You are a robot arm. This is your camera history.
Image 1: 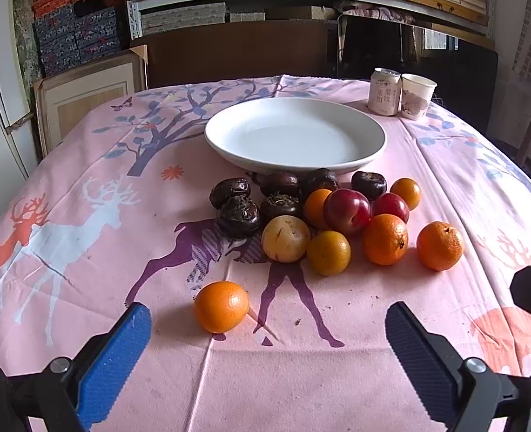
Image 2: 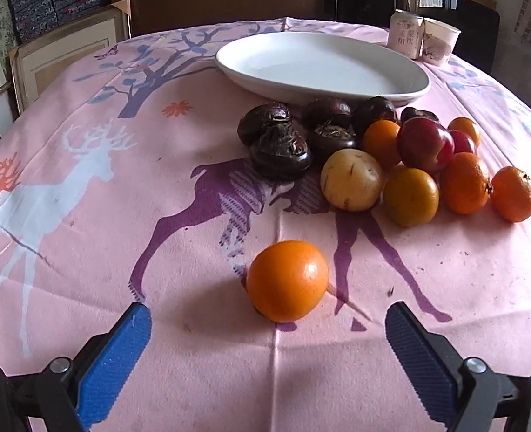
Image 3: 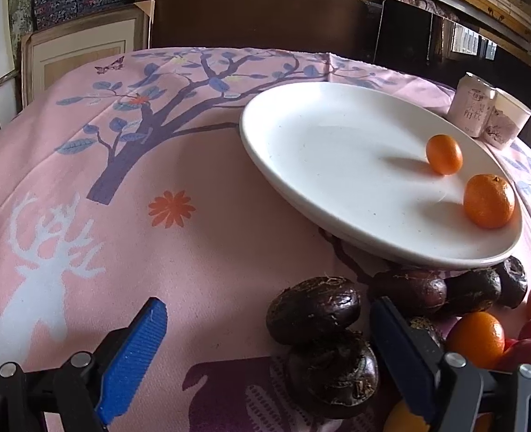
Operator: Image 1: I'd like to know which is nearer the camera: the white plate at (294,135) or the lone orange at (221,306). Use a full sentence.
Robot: In the comparison between the white plate at (294,135) and the lone orange at (221,306), the closer to the camera is the lone orange.
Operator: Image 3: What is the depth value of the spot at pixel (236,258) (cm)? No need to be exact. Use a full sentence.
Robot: The spot at pixel (236,258) appears at a camera distance of 16 cm.
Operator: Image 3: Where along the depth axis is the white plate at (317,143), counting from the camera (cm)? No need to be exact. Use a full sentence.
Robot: The distance from the camera to the white plate at (317,143) comes out to 25 cm.
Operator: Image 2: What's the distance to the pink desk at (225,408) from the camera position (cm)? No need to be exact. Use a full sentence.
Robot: The pink desk at (225,408) has a depth from the camera of 10 cm.
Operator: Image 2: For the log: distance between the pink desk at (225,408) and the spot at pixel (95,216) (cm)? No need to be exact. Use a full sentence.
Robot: Between the pink desk at (225,408) and the spot at pixel (95,216), the distance is 15 cm.
